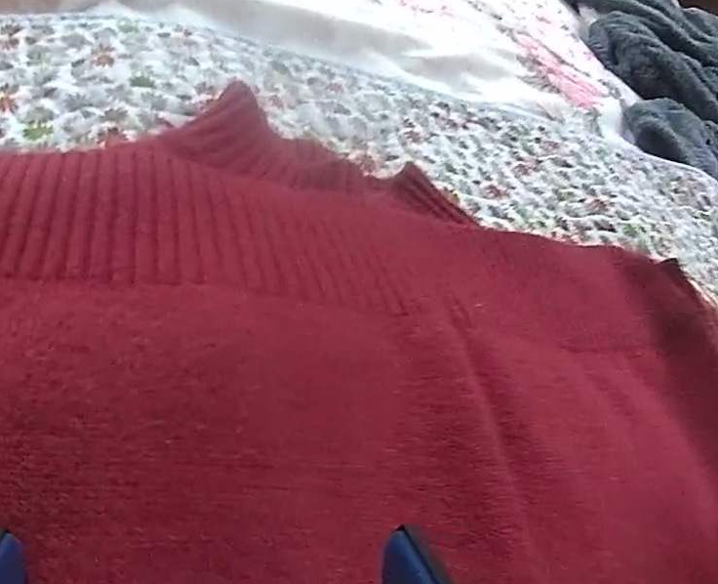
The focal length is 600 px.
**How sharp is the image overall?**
Somewhat soft and slightly blurry

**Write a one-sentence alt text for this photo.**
A red sweater with a ribbed collar lies spread out on a patterned floral cloth, with a dark fuzzy fabric in the far corner.

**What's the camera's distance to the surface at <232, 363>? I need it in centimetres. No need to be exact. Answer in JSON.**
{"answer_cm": 17}

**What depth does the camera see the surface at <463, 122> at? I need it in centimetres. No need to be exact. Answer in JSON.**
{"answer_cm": 44}

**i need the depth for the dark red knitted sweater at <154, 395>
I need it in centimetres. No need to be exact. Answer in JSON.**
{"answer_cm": 15}

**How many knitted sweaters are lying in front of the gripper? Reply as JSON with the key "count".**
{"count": 1}

